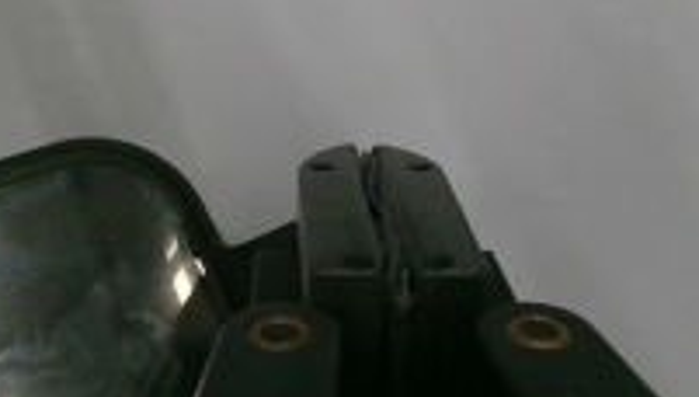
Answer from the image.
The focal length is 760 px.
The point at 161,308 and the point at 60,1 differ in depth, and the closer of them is the point at 161,308.
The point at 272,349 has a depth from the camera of 2.7 inches.
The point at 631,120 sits 8.3 inches from the camera.
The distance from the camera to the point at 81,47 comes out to 8.6 inches.
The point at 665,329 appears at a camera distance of 8.0 inches.
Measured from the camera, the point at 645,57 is 8.5 inches away.
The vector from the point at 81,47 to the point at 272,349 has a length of 6.9 inches.
